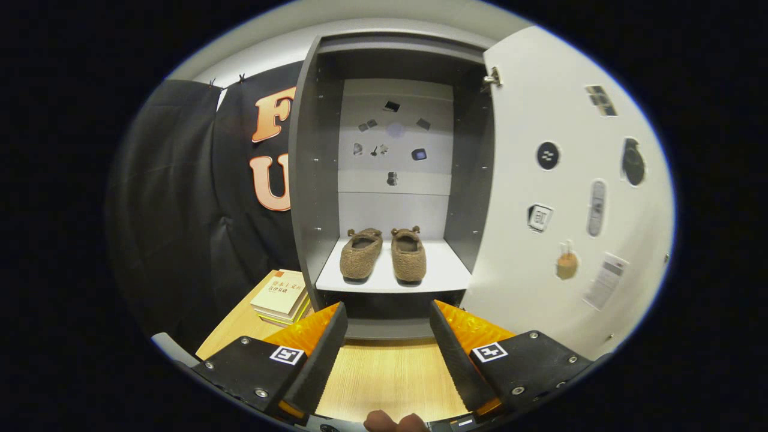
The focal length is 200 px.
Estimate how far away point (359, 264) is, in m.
0.368
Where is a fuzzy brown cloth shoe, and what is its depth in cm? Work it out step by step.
Pixel: (409, 257)
Edge pixels: (392, 256), (425, 252)
Apparent size = √((425 − 392)² + (256 − 252)²) = 33 px
True size ≈ 6.8 cm
Depth = focal length × true size / apparent size = 200 × 6.8 / 33 = 41.2 cm
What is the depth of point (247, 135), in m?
0.662
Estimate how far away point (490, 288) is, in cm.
30.5
